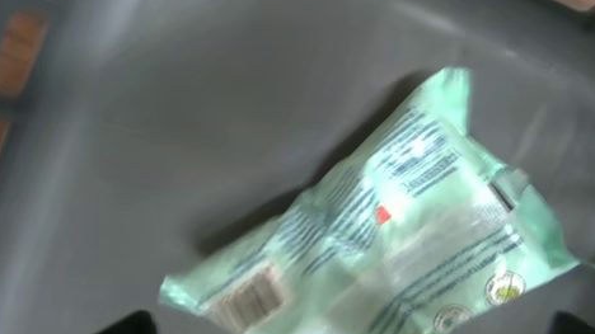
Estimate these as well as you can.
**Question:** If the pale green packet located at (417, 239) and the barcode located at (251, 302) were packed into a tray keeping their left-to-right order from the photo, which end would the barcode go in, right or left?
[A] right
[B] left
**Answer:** B

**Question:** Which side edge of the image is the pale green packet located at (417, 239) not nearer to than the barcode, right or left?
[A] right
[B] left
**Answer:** B

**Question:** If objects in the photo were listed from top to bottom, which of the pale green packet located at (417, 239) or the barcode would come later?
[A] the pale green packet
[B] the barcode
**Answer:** B

